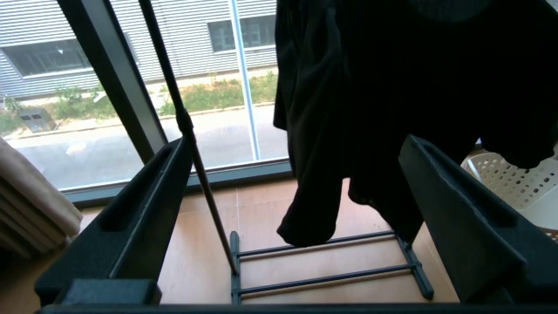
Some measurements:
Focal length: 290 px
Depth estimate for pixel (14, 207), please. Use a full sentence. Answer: The camera is separated from pixel (14, 207) by 998 millimeters.
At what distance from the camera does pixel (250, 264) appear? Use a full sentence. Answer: Pixel (250, 264) has a depth from the camera of 1304 millimeters.
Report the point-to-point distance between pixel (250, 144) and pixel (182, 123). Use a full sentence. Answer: A string stretched from pixel (250, 144) to pixel (182, 123) would measure 1229 millimeters.
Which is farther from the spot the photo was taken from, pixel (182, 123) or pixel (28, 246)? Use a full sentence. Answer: Of pixel (182, 123) and pixel (28, 246), the one sitting further away is pixel (28, 246).
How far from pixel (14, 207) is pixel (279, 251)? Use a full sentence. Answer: In the real scene, pixel (279, 251) and pixel (14, 207) are separated by 1038 millimeters, point to point.
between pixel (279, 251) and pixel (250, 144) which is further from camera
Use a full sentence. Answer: Comparing pixel (250, 144) and pixel (279, 251), the more distant object is pixel (250, 144).
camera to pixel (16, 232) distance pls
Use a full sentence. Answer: The picture puts pixel (16, 232) at a depth of 1112 millimeters.
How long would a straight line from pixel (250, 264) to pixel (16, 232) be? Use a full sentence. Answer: The direct distance between pixel (250, 264) and pixel (16, 232) works out to 951 millimeters.
